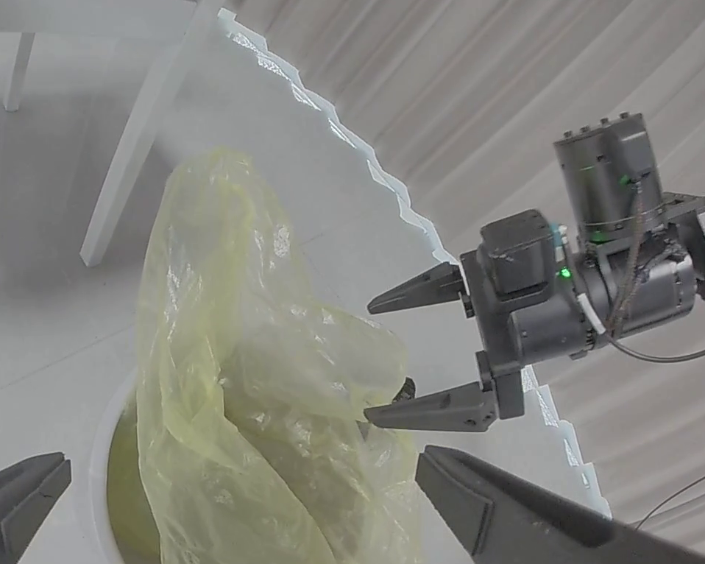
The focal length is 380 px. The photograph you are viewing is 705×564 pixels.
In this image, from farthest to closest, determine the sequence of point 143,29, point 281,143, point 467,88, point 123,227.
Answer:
1. point 467,88
2. point 281,143
3. point 123,227
4. point 143,29

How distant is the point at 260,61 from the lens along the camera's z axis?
1369 mm

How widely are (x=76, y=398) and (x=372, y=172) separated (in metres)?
1.242

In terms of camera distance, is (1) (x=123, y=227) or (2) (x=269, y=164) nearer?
(1) (x=123, y=227)

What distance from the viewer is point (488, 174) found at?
4.199 ft

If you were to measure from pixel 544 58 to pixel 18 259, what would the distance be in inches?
56.91

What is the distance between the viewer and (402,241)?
124.2 cm

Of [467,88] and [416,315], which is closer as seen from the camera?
[416,315]

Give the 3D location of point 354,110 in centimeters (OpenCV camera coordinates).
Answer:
(3.0, -63.9, 138.8)

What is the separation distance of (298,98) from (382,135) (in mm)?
351

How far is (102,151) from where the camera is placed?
0.577m

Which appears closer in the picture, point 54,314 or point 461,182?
point 54,314

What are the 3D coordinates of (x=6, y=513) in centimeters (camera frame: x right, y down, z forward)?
(-6.3, 4.8, 4.7)

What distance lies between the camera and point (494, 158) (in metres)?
1.253

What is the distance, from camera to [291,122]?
1.195 metres

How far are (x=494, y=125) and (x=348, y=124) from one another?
52.8cm

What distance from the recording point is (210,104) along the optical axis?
3.028ft

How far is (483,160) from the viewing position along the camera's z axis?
1.271 m

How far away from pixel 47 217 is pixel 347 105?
120.2 cm

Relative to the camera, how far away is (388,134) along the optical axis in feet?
4.575

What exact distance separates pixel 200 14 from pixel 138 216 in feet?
1.333

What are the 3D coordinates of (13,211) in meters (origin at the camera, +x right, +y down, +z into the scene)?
(-0.476, -0.102, 0.397)

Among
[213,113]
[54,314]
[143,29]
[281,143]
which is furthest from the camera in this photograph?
[281,143]
